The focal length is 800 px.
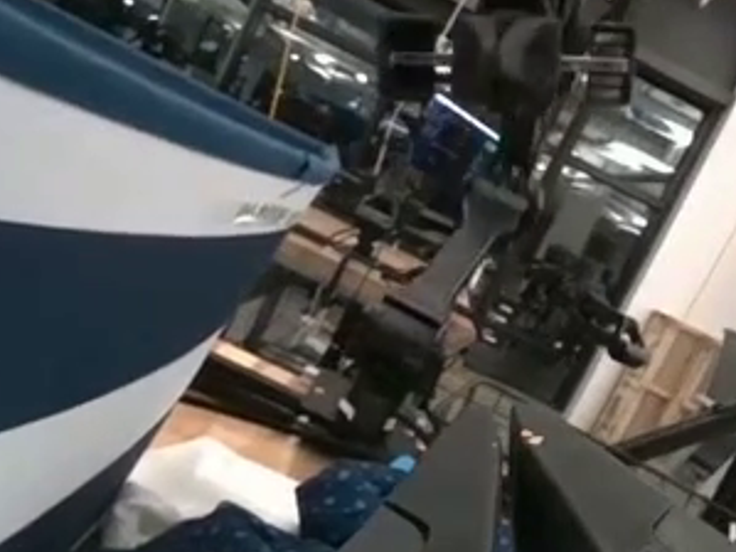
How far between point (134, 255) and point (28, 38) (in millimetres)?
86

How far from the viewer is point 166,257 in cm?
23.7

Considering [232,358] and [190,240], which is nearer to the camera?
[190,240]

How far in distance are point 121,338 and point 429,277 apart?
1.754 feet

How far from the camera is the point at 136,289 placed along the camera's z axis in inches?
9.34

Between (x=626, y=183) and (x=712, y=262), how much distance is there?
72.3 cm

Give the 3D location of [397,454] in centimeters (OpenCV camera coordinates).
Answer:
(3.0, 17.2, 76.3)

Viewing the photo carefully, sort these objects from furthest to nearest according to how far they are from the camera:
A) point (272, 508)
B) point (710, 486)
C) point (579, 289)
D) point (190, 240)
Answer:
point (579, 289) > point (710, 486) > point (272, 508) > point (190, 240)

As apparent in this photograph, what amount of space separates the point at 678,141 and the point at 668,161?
0.136 meters

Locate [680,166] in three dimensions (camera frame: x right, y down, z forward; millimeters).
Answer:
(1951, -683, 4827)

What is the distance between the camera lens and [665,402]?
4.639 meters

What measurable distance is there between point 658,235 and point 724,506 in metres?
4.379

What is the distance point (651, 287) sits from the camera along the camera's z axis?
483.5cm

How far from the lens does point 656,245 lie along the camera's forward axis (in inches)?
190.36

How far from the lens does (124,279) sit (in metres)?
0.224

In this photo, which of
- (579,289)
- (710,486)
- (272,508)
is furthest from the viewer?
(579,289)

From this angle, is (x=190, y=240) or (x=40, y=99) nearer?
(x=40, y=99)

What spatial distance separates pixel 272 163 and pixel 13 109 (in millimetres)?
110

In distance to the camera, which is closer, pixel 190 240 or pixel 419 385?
pixel 190 240

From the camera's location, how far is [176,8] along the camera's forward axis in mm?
5110

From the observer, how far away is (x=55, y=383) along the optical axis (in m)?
0.231

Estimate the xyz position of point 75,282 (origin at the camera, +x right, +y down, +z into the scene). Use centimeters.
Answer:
(-7.1, 0.2, 20.3)

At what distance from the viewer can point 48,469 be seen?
0.272m
